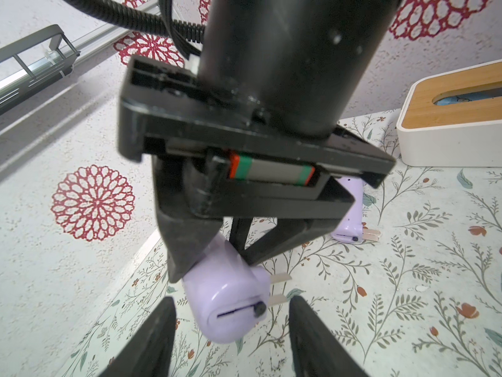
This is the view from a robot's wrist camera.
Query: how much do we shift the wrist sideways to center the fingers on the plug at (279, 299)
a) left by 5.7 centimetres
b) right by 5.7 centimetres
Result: b
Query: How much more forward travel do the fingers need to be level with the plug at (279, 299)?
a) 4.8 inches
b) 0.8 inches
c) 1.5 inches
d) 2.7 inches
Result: a
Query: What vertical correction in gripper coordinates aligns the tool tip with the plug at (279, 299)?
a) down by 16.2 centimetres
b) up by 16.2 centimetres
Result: a
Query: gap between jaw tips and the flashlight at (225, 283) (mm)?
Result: 12 millimetres
